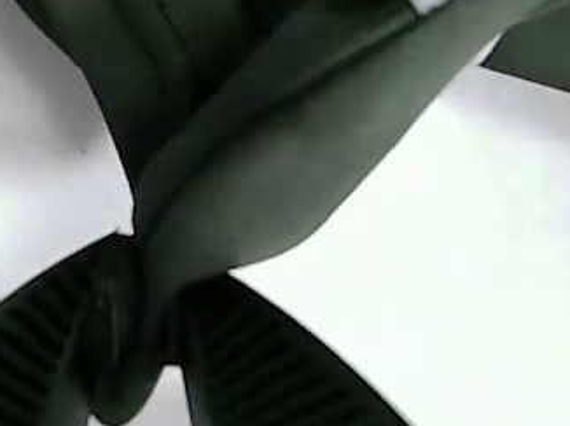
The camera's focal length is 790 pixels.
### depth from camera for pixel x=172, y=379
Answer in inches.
7.7

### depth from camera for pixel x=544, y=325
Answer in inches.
7.9

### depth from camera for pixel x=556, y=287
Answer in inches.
7.7

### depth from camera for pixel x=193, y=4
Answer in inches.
5.4

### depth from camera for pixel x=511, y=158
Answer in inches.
6.9

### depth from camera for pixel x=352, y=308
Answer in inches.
7.5

